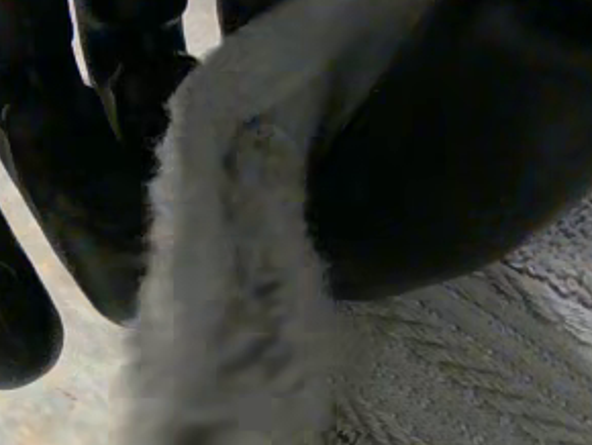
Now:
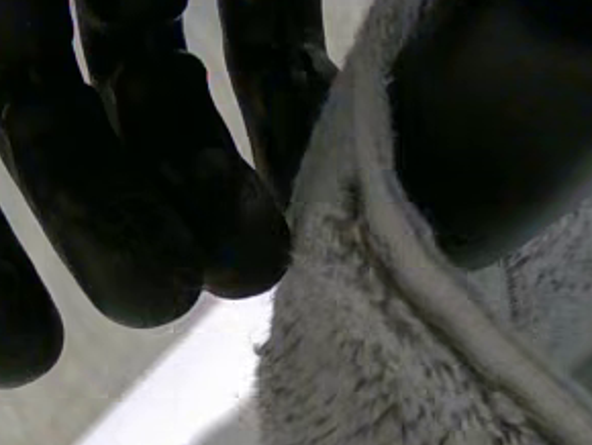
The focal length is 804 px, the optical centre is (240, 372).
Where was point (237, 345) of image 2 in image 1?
out of view
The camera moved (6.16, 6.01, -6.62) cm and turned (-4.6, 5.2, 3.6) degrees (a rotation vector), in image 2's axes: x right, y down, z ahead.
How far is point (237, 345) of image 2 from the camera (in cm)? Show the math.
Same point in image 1: out of view, so can't triangulate
Depth by eye ~ 57.4 cm
